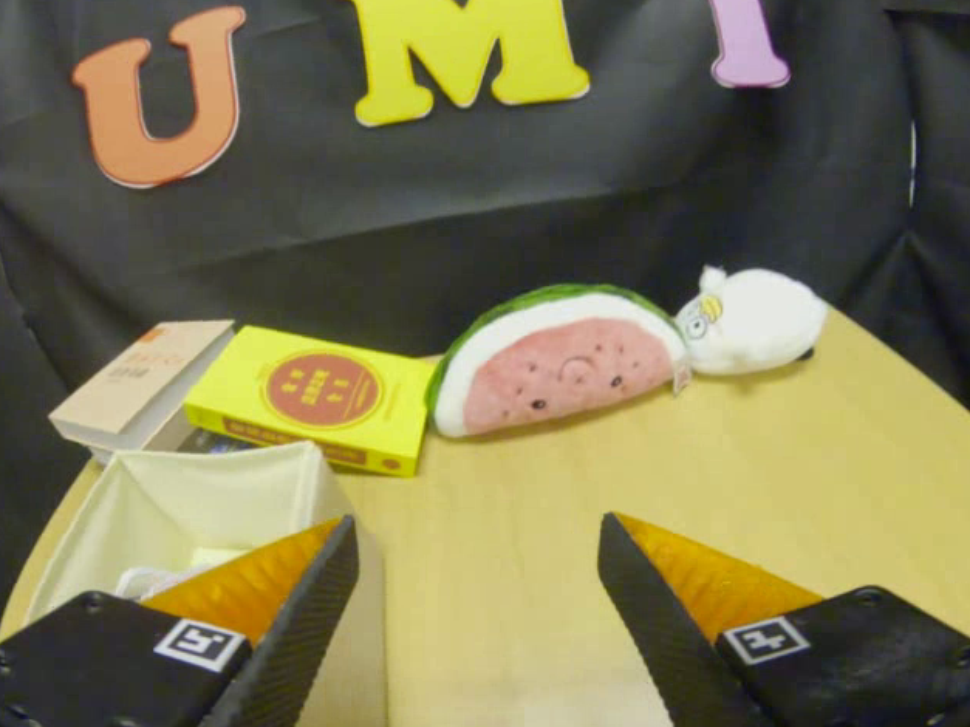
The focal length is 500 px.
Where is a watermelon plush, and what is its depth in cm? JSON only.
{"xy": [574, 347], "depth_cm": 50.6}
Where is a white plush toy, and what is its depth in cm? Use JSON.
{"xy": [754, 319], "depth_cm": 52.2}
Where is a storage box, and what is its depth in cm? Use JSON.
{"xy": [183, 509], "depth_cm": 32.7}
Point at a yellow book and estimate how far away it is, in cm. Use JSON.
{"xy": [293, 389], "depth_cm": 51.3}
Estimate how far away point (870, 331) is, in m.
0.935
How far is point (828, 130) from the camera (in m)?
0.729
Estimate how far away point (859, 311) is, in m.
0.917
